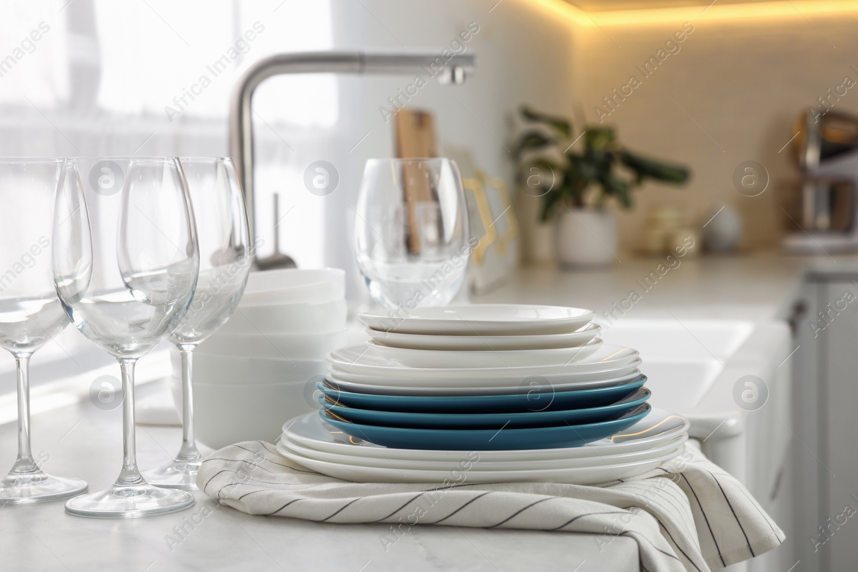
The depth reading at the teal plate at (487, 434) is 87 cm.
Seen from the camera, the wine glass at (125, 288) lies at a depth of 84 cm.
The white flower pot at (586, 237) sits 311 cm from the camera.
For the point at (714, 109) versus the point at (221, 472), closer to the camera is the point at (221, 472).
